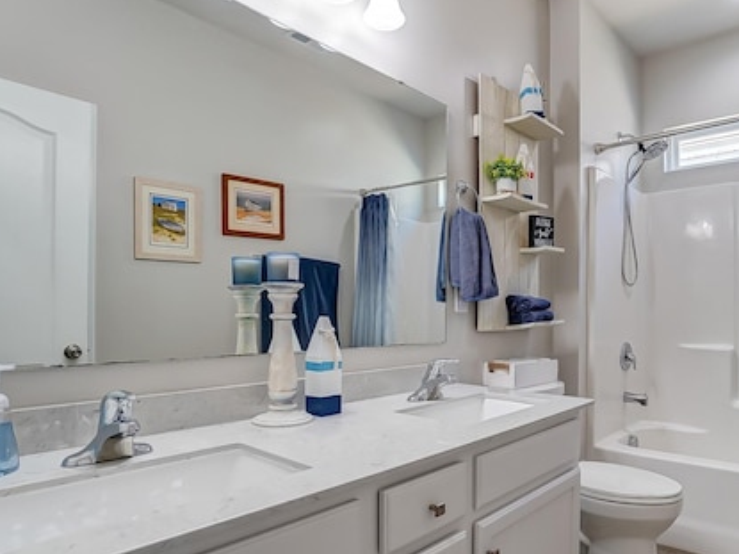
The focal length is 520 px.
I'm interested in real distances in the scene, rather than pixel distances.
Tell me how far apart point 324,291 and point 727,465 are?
1.95 meters

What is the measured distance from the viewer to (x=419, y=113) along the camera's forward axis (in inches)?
74.0

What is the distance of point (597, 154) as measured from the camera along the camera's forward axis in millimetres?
2559

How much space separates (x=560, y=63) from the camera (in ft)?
8.25

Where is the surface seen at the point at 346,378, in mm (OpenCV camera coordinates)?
(-63, 312, 1590)

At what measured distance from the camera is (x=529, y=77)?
2.23 m

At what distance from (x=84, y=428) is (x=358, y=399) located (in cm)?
73

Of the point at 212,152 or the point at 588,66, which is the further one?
the point at 588,66

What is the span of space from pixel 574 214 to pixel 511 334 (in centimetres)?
68

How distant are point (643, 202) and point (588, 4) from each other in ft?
3.75

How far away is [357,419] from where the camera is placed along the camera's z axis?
4.41 ft

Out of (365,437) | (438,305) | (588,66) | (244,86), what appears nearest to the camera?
(365,437)

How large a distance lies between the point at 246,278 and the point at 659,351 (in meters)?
2.56

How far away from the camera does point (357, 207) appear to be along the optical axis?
1653 millimetres

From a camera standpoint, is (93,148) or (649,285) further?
(649,285)

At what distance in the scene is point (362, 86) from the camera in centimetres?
171

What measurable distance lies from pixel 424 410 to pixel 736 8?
272 cm

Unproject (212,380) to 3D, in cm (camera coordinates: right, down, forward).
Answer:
(-38, 26, 134)

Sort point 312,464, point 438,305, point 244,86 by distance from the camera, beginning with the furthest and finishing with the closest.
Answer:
point 438,305
point 244,86
point 312,464

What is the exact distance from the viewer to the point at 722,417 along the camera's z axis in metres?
2.56

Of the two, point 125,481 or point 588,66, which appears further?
point 588,66

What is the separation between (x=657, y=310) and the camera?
2.90 m

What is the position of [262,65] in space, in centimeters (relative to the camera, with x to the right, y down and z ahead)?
(-27, -56, 148)
